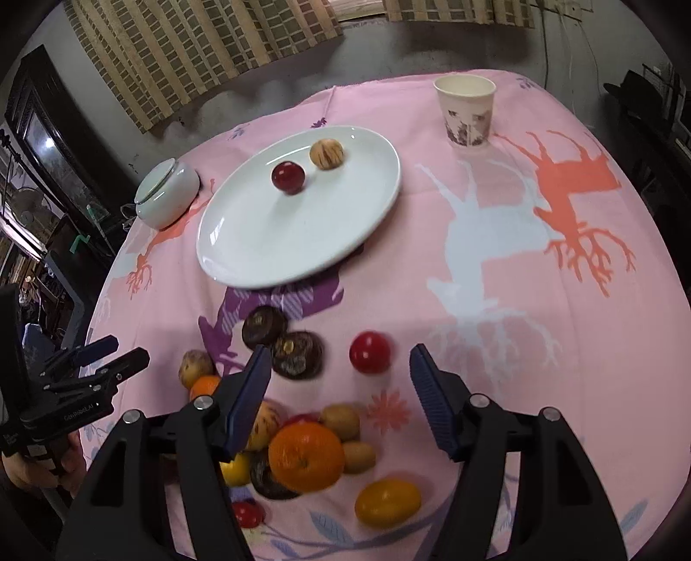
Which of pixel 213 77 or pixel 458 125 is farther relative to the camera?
pixel 213 77

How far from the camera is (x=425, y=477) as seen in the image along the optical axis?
141 millimetres

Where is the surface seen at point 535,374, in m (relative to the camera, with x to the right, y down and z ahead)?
(0.139, 0.067, 0.146)

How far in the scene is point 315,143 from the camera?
29.9 centimetres

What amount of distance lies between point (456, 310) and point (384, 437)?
0.11m

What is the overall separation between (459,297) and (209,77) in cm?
107.7

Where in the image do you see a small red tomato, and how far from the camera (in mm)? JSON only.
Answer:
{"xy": [370, 352], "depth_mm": 177}

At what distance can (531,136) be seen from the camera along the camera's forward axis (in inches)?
9.53

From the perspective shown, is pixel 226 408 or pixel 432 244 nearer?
pixel 226 408

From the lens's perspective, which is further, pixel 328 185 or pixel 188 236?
pixel 188 236

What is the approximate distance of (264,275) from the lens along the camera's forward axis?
0.26m

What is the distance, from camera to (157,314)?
0.983 ft

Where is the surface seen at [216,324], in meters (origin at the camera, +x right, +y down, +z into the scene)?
(-0.133, 0.045, 0.255)

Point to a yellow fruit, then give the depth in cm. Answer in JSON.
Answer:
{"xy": [388, 503], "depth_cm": 11.6}

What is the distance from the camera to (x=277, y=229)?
294 mm

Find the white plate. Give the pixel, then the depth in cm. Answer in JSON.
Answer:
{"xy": [259, 255], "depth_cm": 28.1}

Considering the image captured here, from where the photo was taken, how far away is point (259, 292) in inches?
10.24

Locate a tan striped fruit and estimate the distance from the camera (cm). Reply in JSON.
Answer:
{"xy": [327, 153], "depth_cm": 29.2}

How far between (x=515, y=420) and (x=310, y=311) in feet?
0.62

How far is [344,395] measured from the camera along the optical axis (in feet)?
0.62

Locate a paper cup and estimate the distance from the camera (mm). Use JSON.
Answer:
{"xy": [467, 112], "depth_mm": 217}

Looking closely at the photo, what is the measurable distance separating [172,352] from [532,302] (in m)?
0.37

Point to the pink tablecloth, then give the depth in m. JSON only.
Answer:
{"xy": [518, 345], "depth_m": 0.160}
